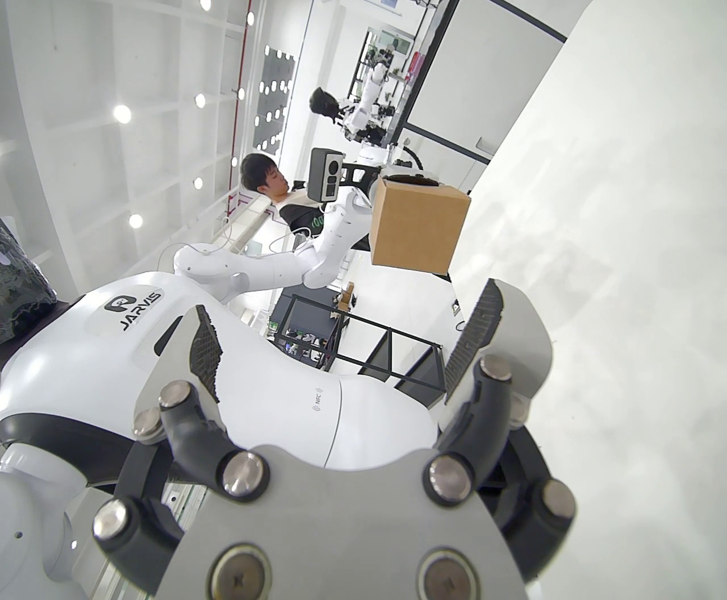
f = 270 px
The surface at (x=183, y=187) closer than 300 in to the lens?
Yes.
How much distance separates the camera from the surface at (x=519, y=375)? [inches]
3.0 in.
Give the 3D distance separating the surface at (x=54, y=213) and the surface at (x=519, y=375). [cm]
515.5 cm.
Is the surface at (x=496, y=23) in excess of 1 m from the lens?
No.
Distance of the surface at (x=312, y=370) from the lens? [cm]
48.7 cm.
